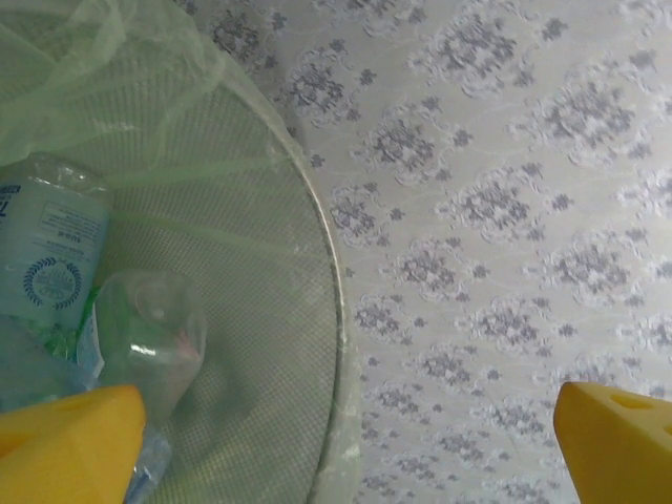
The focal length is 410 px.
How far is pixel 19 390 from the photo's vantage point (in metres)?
0.163

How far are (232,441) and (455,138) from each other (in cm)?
26.6

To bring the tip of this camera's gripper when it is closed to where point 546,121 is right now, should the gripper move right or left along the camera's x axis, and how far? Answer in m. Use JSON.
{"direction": "right", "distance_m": 0.140}

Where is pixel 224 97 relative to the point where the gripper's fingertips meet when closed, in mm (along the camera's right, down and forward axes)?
(-53, -103, 88)

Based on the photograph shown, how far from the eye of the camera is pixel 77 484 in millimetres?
72

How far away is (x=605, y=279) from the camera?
313mm

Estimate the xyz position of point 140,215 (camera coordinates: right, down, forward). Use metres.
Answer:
(-0.137, -0.025, 0.280)

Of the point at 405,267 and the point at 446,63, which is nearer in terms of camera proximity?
the point at 446,63

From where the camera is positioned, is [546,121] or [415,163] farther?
[415,163]

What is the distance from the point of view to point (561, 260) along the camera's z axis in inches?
12.64

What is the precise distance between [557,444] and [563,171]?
28.1 centimetres

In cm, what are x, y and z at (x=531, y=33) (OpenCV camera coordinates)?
(12.2, -14.0, 26.1)

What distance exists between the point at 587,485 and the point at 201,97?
18.6cm

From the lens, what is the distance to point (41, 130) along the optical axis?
0.184 metres

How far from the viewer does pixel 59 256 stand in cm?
23.5

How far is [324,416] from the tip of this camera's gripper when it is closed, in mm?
170

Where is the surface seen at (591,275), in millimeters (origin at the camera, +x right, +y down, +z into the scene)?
(194, 18, 316)

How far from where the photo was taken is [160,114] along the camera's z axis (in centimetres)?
18.9

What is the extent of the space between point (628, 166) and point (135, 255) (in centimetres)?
34.5

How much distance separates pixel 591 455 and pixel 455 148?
0.266 metres

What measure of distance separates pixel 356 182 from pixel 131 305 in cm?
22.0

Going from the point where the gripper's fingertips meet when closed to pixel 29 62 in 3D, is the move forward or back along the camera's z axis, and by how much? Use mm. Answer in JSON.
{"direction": "forward", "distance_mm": 35}

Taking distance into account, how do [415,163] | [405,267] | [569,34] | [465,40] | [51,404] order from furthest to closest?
[405,267]
[415,163]
[465,40]
[569,34]
[51,404]

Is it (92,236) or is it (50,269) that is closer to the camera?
(50,269)

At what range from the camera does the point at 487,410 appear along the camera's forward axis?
0.425 meters

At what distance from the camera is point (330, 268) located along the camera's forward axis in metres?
0.256

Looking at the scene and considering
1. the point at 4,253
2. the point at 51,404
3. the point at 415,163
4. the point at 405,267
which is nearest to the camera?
the point at 51,404
